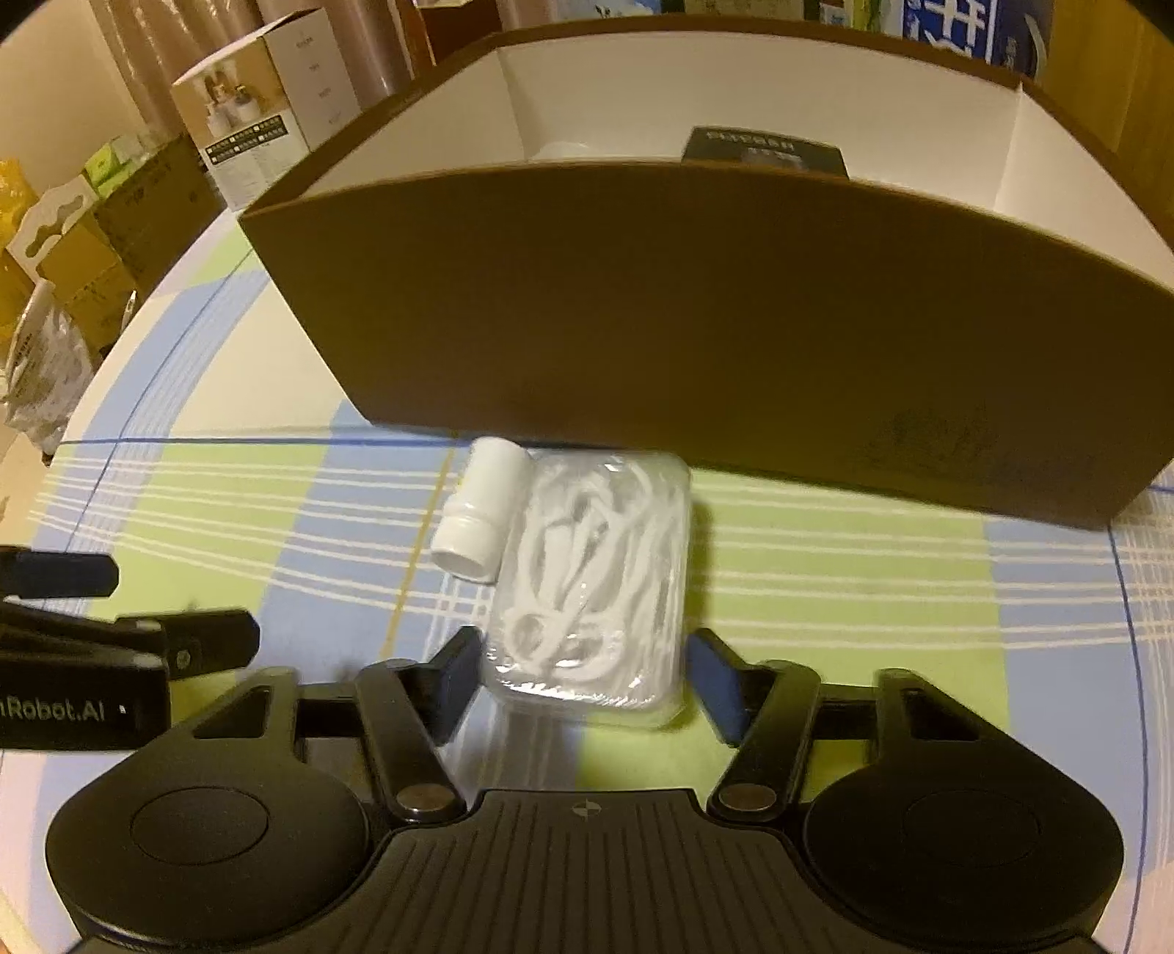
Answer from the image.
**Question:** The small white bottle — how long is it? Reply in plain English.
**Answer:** Taking its longest dimension, the small white bottle measures about 5.2 cm.

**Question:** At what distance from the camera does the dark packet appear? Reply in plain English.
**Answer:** The scene depth at the dark packet is 20.8 cm.

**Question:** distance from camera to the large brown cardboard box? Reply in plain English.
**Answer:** Relative to the camera, the large brown cardboard box sits at a depth of 13.5 cm.

